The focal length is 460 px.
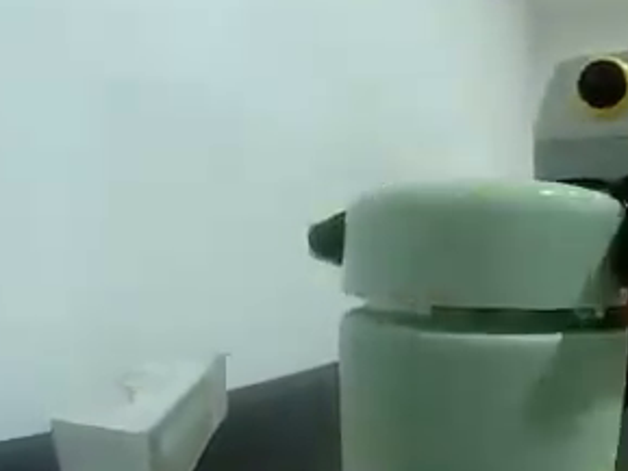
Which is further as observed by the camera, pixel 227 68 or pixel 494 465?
pixel 227 68

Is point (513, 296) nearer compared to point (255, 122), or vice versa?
point (513, 296)

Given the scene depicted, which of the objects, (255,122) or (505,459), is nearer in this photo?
(505,459)

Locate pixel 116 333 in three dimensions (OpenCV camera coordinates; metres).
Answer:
(-0.224, 0.096, 0.467)

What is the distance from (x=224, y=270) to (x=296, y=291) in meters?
0.153

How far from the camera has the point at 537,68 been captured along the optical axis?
2.194 metres

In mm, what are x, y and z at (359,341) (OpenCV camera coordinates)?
(8, 19, 79)

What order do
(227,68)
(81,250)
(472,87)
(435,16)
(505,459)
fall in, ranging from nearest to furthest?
(505,459) → (81,250) → (227,68) → (435,16) → (472,87)

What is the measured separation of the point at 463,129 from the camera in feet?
4.311

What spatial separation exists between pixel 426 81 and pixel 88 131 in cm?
88.3

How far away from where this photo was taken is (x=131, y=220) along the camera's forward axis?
491mm

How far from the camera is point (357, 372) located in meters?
0.079

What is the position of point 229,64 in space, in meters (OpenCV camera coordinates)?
(-0.129, -0.234, 0.603)

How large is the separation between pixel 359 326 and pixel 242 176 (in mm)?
572

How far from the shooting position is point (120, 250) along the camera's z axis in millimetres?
478

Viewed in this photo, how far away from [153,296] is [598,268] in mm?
510

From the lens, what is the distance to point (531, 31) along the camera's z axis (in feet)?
6.980

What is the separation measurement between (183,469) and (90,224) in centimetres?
27.5

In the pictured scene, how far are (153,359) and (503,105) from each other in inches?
63.59

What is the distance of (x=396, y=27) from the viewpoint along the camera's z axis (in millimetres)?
978

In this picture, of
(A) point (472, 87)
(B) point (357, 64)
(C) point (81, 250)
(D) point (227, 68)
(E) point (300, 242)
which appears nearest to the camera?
(C) point (81, 250)

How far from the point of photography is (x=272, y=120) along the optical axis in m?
0.681

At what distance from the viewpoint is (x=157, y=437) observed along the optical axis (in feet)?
0.796
